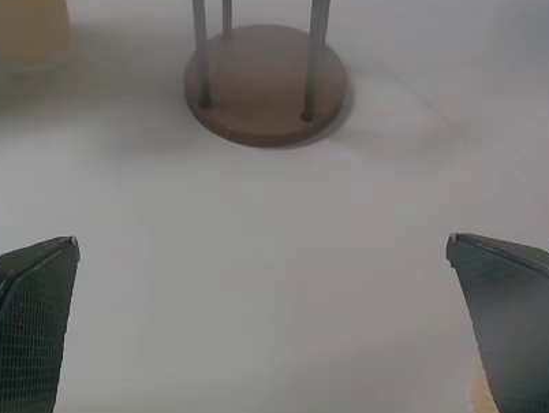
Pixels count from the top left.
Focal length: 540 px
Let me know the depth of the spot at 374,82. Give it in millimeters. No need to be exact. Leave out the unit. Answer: 353
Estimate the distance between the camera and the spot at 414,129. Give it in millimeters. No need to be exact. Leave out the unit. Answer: 333
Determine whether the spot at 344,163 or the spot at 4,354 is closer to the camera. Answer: spot at 4,354
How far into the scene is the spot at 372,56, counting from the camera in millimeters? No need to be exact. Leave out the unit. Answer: 366
